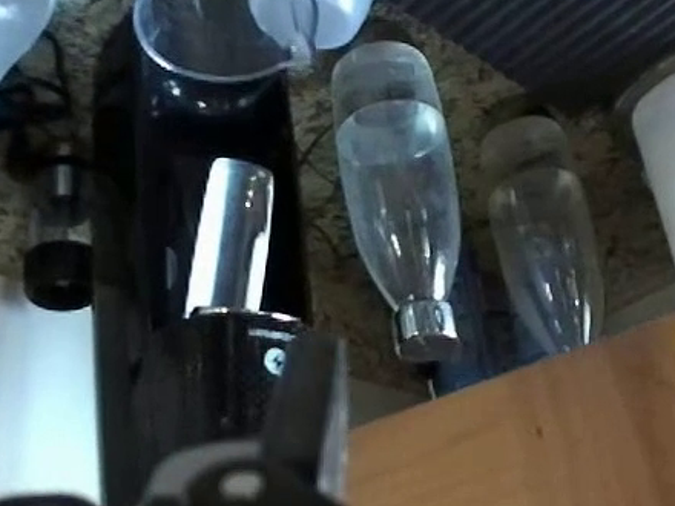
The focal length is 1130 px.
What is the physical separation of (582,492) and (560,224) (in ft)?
2.381

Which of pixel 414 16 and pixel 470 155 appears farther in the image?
pixel 470 155

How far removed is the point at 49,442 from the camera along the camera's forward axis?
2.996ft

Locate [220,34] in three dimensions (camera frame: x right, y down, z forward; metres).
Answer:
(-0.065, -0.123, 0.650)

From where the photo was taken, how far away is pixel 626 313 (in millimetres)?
1172

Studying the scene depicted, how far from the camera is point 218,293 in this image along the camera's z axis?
28.46 inches

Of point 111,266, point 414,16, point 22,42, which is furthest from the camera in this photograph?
point 414,16

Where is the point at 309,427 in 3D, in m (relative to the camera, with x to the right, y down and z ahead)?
(-0.003, 0.020, 0.129)

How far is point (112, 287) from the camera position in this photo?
80.1 centimetres

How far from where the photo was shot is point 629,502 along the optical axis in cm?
25.1

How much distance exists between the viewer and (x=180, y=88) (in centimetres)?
86.1

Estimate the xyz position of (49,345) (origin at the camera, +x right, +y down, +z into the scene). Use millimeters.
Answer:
(-235, 77, 955)

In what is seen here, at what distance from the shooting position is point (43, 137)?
965mm

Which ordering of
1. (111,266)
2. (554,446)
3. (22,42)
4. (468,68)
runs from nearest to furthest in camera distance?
(554,446)
(22,42)
(111,266)
(468,68)

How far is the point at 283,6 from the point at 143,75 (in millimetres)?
235

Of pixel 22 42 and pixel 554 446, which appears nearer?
pixel 554 446

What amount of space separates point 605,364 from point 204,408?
17.29 inches

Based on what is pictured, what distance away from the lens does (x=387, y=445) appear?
28.9cm

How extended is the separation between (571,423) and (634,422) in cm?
1.6

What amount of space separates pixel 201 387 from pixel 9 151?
37.9 cm

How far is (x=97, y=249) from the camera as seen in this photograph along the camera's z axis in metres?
0.838

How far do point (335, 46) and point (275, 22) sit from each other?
20.2 cm

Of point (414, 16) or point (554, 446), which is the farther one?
point (414, 16)
